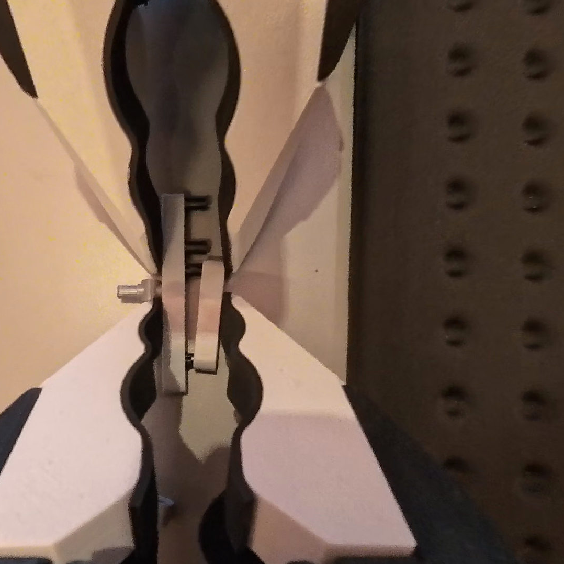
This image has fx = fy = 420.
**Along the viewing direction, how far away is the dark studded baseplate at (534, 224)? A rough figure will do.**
Approx. 16 cm.

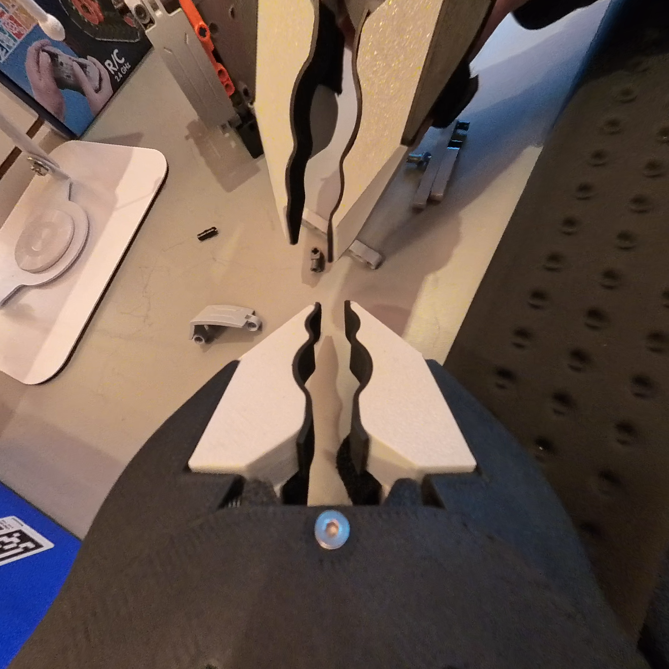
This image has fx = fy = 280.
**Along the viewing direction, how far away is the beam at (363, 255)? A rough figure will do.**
Approx. 18 cm.

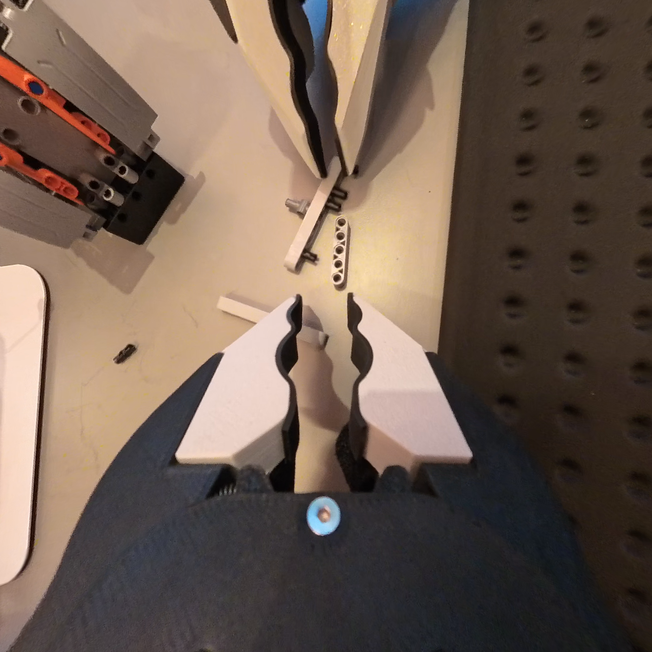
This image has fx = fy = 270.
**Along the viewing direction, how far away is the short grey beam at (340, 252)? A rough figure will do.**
Approx. 16 cm.

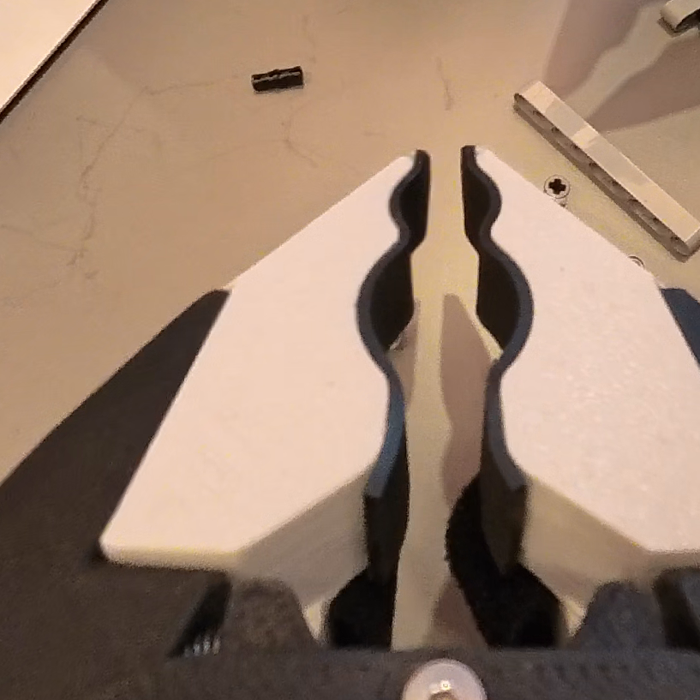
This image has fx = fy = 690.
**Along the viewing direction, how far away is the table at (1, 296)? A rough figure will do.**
Approx. 21 cm.

